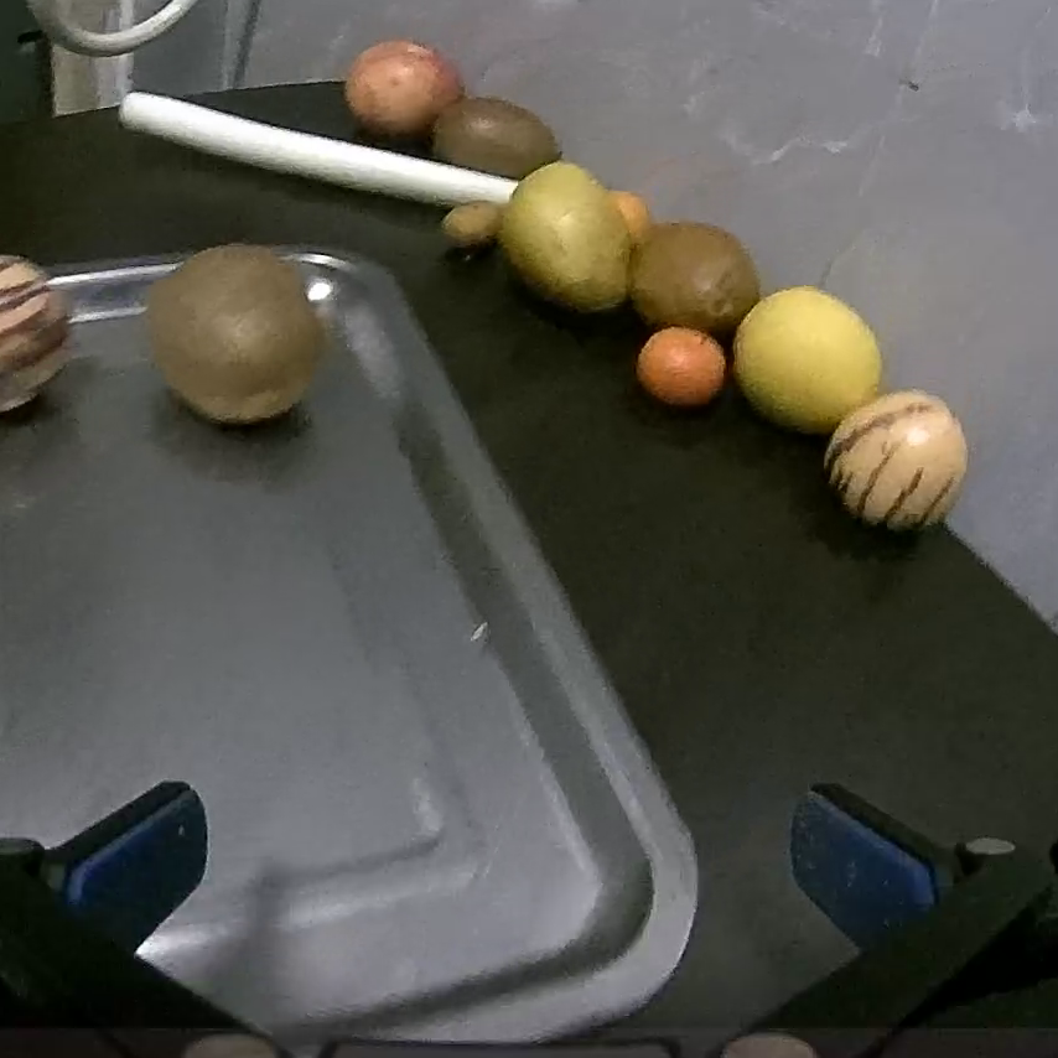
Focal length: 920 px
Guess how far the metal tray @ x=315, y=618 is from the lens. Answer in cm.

24.8 centimetres

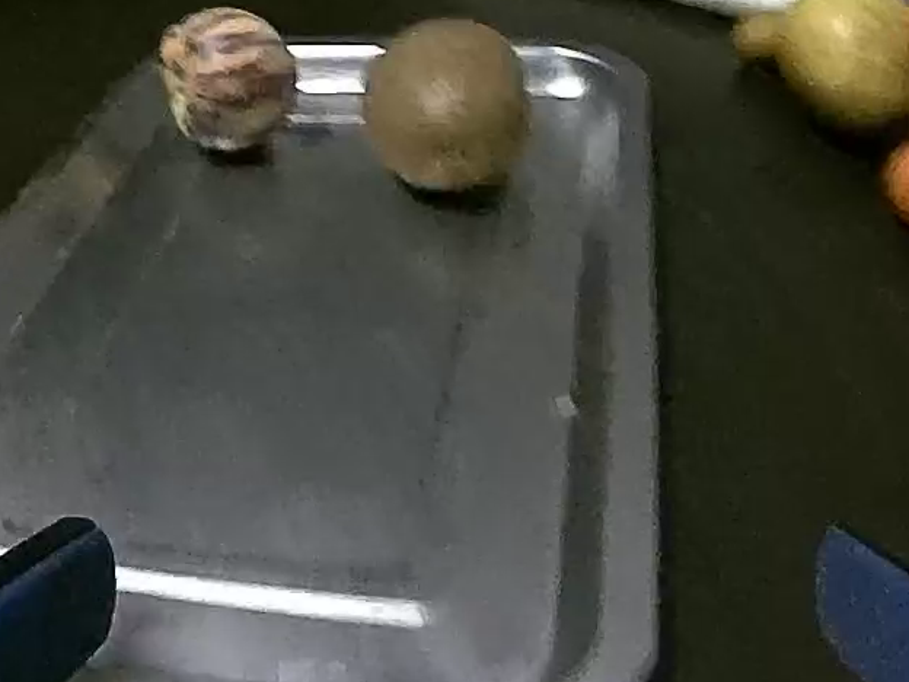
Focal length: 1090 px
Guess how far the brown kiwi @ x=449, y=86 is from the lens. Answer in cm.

34.2 centimetres

